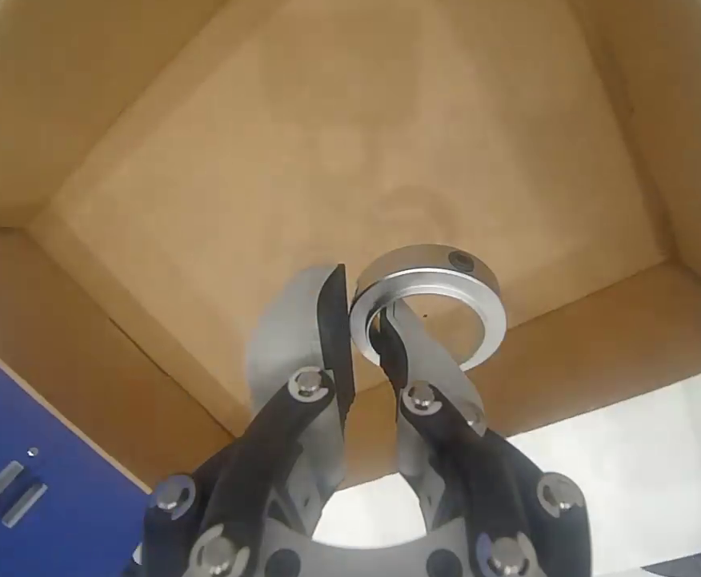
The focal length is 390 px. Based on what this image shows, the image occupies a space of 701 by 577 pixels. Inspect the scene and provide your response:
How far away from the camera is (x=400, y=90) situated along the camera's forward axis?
0.541 ft

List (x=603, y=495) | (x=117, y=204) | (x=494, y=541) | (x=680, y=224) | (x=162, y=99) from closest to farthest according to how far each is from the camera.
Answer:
(x=494, y=541)
(x=680, y=224)
(x=162, y=99)
(x=117, y=204)
(x=603, y=495)

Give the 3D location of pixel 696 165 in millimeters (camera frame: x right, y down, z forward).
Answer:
(117, -42, 119)

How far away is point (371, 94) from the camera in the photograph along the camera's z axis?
0.553 ft

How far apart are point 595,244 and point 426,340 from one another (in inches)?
4.50

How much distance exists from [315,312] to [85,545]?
3.394 feet

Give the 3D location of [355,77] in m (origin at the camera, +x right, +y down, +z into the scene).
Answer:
(0.002, -0.092, 0.167)

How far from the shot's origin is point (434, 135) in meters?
0.170

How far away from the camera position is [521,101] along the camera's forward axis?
0.156 m

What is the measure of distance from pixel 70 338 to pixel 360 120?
0.209 metres

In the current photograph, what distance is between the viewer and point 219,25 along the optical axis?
0.557ft

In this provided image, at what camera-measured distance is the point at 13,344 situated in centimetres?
20.5

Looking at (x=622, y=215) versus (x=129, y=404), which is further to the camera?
(x=129, y=404)

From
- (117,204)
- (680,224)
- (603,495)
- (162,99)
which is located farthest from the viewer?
(603,495)

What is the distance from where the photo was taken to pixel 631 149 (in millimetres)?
151

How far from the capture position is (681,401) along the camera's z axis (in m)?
0.204

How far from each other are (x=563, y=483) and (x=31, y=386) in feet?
0.820

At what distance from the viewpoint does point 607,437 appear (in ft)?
0.734

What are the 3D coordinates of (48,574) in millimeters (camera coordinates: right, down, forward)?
(-606, 570, 720)

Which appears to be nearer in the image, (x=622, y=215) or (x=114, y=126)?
(x=622, y=215)

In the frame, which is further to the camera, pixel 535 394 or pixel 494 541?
pixel 535 394

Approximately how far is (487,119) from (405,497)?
26.5cm

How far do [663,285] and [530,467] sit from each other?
13.6 cm
